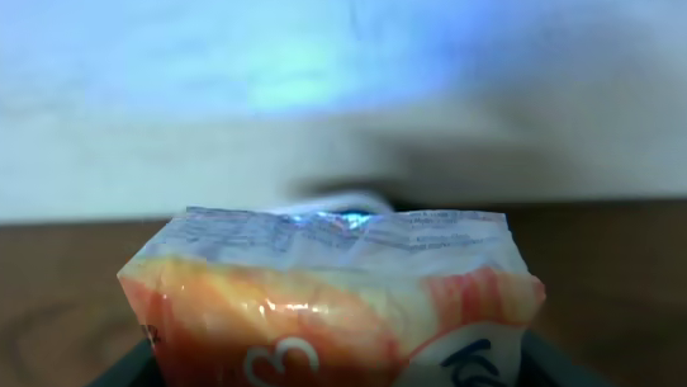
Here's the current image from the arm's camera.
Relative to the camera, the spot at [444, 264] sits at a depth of 64 mm.
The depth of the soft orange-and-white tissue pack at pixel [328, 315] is 59 mm.
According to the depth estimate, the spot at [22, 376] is 286 mm from the camera.
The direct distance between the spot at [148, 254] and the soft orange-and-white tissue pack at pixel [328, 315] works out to 30 mm.
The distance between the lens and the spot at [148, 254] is 63 mm.
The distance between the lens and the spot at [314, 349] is 61 mm.
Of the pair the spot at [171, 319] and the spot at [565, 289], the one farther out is the spot at [565, 289].
